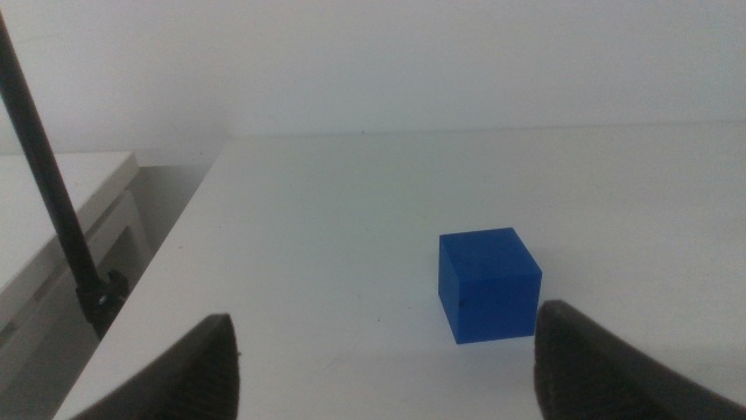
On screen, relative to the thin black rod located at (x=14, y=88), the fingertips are lower.
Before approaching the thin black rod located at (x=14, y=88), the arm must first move 269 millimeters left and 10 millimeters up.
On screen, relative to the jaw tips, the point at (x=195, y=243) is higher.
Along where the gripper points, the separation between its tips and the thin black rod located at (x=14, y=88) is 302 millimeters.
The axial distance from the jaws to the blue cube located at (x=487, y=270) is 176 millimeters.
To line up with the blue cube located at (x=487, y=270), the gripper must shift right.
